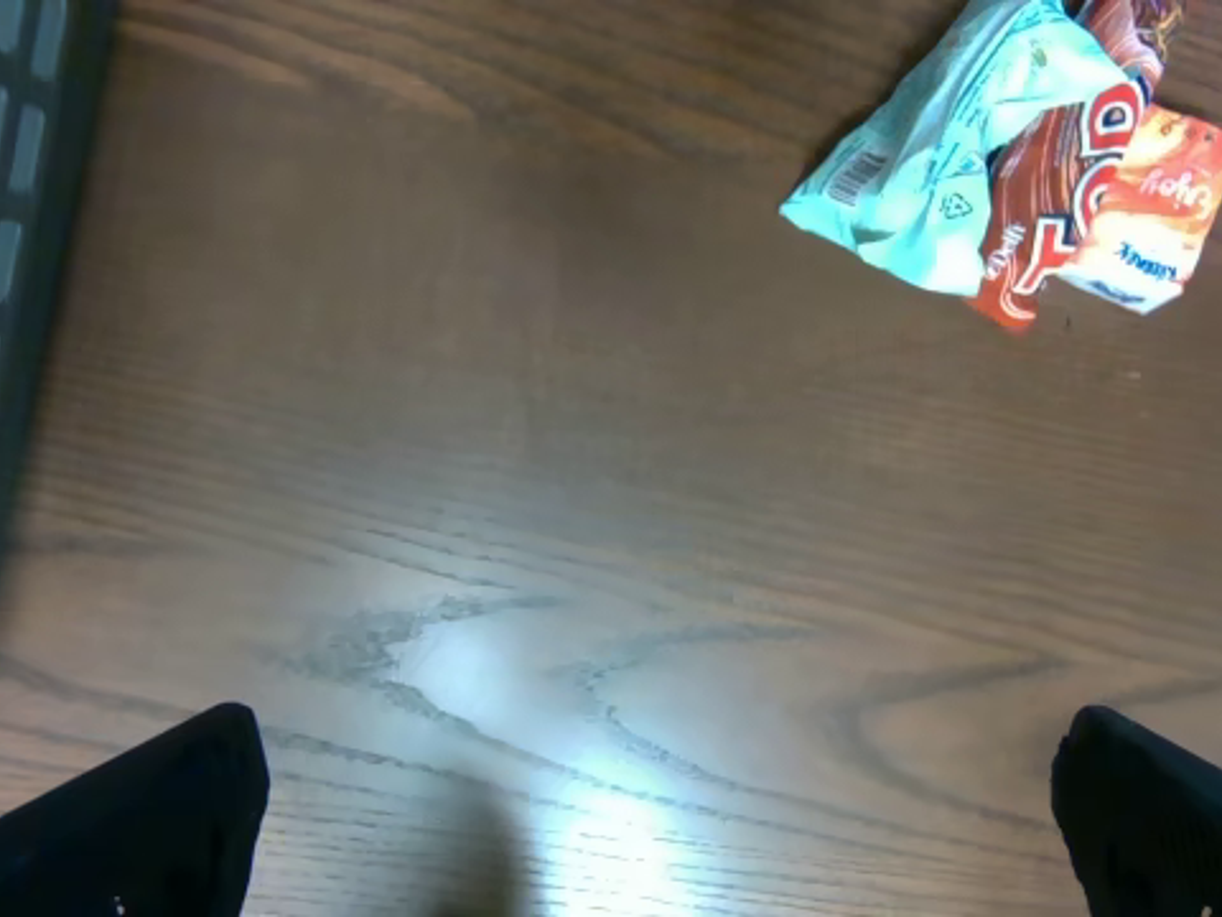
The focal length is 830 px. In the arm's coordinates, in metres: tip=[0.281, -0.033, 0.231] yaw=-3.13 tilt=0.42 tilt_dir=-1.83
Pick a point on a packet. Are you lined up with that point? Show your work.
Packet: pixel (1136, 258)
Where the gripper would land: (584, 512)
Gap right in the picture ≈ 0.208 m
Gap up in the picture ≈ 0.102 m
Picture right, in the arm's axes = (cos(yaw), sin(yaw)) = (cos(-3.13), sin(-3.13)) = (-1.000, -0.012)
Picture up, in the arm's axes = (-sin(yaw), cos(yaw)) = (0.012, -1.000)
Move = gap right · picture right + gap up · picture up = 0.208 · (-1.000, -0.012) + 0.102 · (0.012, -1.000) = (-0.207, -0.104) m
Target = tip + move = (0.281, -0.033) + (-0.207, -0.104) = (0.074, -0.137) m
Length of the move = √((-0.207)² + (-0.104)²) = 0.232 m
Lined up (within 0.02 m)? 0.232 ≥ 0.02, so no
